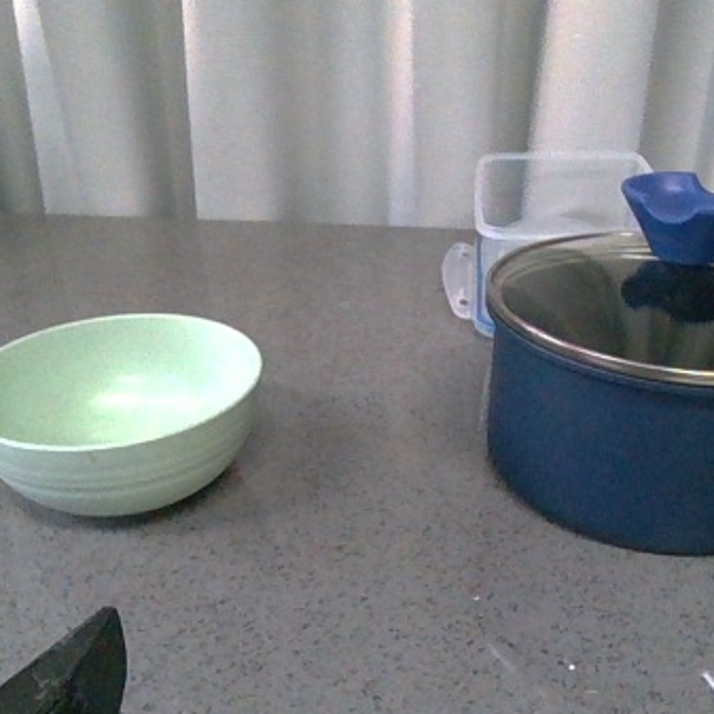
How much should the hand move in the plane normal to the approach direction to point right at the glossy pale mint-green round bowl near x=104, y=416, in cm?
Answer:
15.4 to the left, then 13.6 down
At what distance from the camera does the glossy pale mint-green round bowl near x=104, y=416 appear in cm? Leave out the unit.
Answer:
43.4
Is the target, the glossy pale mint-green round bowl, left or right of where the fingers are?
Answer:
left
